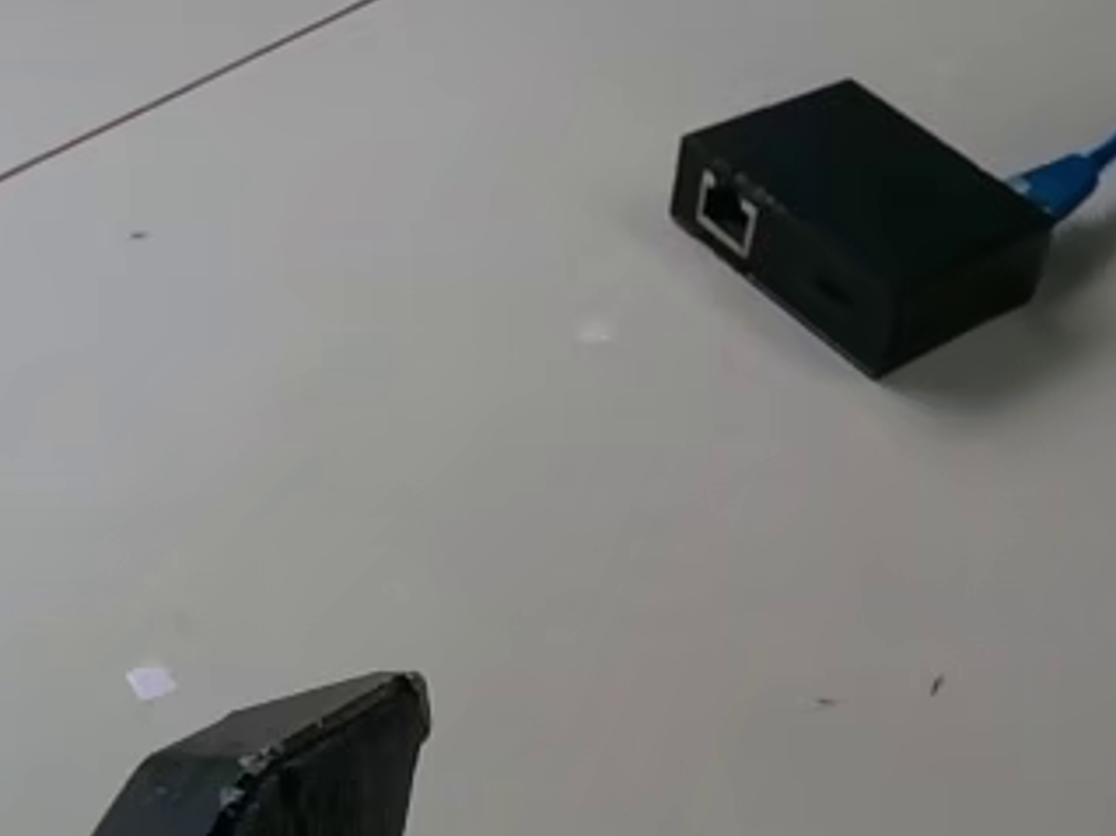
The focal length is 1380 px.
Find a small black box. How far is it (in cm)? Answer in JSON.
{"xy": [876, 229], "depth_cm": 25.2}
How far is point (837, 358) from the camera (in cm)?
24.9
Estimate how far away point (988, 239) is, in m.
0.259
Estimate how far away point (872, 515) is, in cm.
22.5
